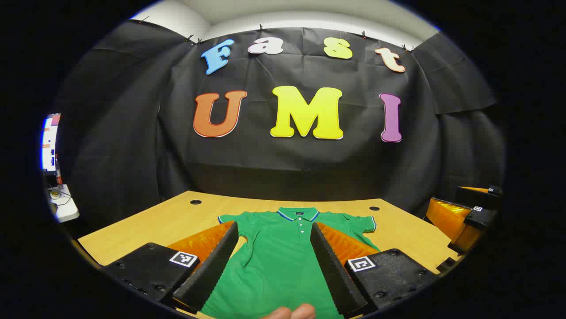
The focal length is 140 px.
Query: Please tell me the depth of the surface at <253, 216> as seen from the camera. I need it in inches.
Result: 18.5 inches.
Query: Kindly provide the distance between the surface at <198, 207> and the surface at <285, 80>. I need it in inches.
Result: 33.2 inches.
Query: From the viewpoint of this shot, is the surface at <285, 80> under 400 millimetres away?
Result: No.
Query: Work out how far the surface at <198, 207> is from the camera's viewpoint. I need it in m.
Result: 0.523 metres.
